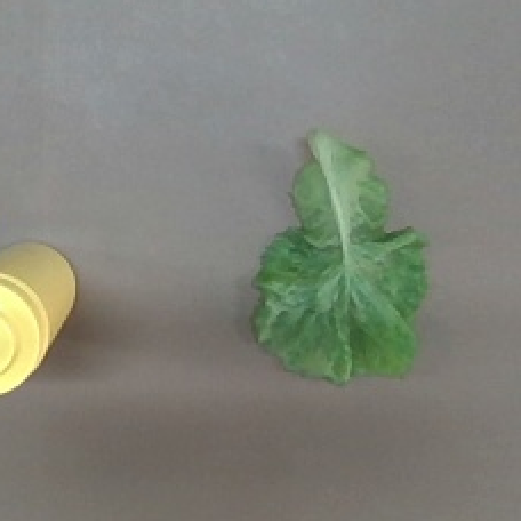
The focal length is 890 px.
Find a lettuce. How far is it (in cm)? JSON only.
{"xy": [343, 282], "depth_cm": 59.1}
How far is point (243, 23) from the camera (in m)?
0.587
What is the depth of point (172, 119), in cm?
59.6
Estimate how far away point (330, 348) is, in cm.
59.4
